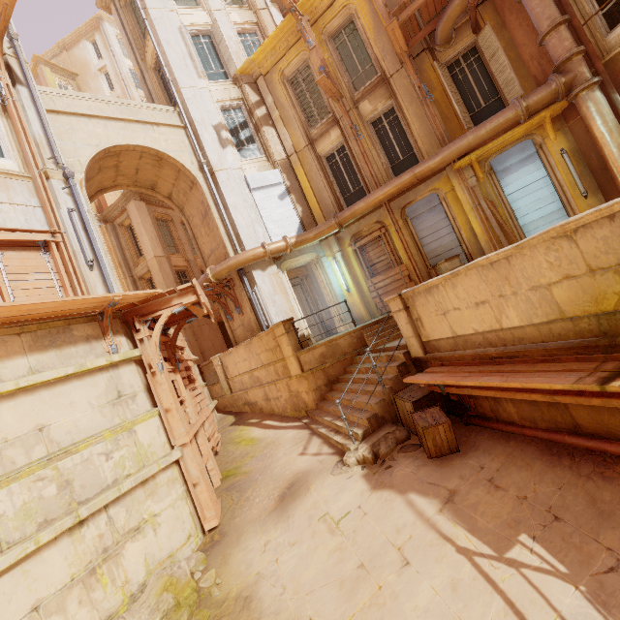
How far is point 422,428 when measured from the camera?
5.43 metres

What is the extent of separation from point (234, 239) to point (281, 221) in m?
2.14

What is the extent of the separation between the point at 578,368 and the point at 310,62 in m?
14.6

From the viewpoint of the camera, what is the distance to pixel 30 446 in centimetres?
466

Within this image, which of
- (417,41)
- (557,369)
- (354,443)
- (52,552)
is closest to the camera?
(557,369)

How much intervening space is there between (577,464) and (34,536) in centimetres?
731

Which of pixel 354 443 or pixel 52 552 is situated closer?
pixel 52 552

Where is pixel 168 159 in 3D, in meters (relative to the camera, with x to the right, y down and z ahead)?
(-5.57, -5.91, 12.17)

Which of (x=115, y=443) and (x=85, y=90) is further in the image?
(x=85, y=90)

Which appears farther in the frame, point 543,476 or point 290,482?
point 290,482

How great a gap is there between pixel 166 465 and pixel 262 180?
36.1 feet

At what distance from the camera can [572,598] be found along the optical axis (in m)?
2.99

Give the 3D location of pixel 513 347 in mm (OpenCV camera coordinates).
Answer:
(3125, 571, 4750)

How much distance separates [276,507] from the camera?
6191 millimetres

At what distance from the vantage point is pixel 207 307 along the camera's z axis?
7.34 m

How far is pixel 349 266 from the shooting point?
42.8ft

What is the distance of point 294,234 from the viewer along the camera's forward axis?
42.8 feet

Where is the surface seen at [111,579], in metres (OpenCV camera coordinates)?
(-3.05, 4.15, 4.77)

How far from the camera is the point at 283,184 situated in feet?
43.8

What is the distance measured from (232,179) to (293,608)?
12.9 metres

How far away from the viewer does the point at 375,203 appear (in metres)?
11.1

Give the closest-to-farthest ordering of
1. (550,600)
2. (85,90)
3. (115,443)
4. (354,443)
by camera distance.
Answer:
(550,600) < (115,443) < (354,443) < (85,90)

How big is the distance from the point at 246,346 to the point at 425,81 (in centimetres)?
1156
